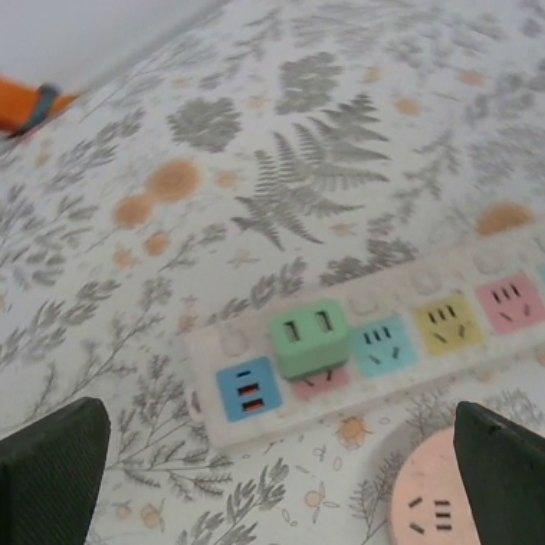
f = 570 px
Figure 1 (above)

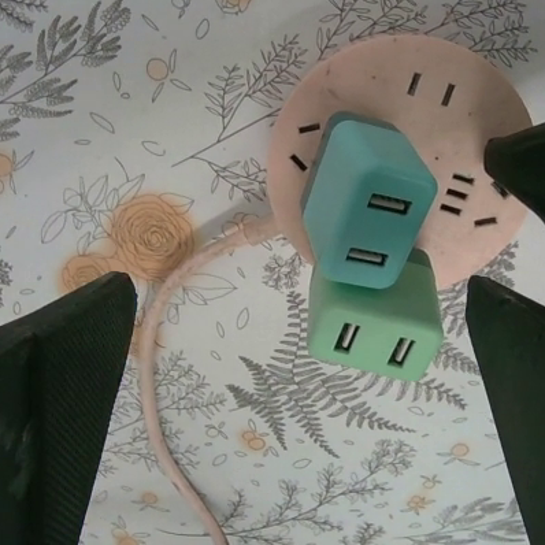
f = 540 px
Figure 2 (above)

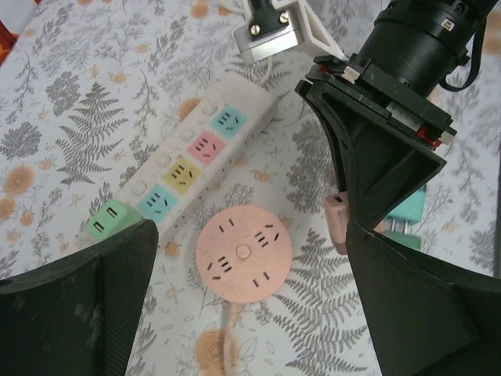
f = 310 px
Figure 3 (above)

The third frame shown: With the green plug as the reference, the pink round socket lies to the right in the picture.
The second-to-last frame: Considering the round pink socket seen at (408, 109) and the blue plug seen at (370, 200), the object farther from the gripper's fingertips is the round pink socket.
